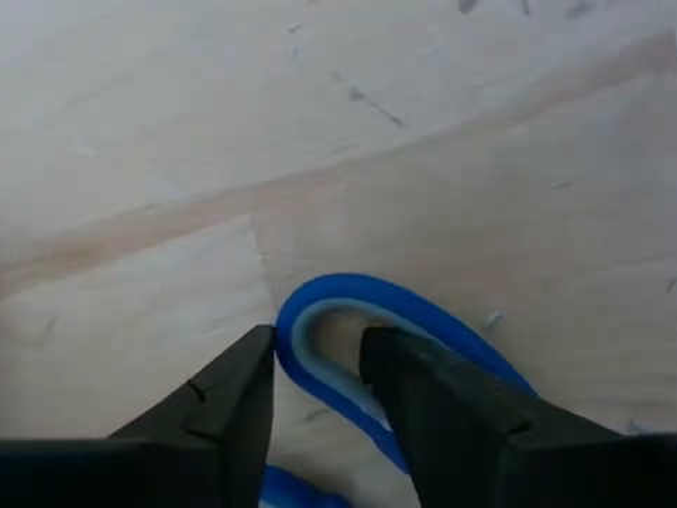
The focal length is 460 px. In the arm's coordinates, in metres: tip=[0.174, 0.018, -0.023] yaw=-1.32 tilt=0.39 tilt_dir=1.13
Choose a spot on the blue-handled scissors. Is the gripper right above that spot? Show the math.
Blue-handled scissors: pixel (428, 312)
Going straight down, the gripper lands at: (326, 338)
Gap right in the image ~ 0.022 m
Gap up in the image ~ 0.011 m
Image right, in the arm's axes = (cos(yaw), sin(yaw)) = (cos(-1.32), sin(-1.32)) = (0.248, -0.969)
Image up, in the arm's axes = (-sin(yaw), cos(yaw)) = (0.969, 0.248)
Move = gap right * image right + gap up * image up = 0.022 * (0.248, -0.969) + 0.011 * (0.969, 0.248) = (0.016, -0.019) m
Target = tip + move = (0.174, 0.018) + (0.016, -0.019) = (0.190, -0.001) m
Length of the move = sqrt(0.016**2 + (-0.019)**2) = 0.025 m
Lined up (within 0.02 m)? 0.025 >= 0.02, so no
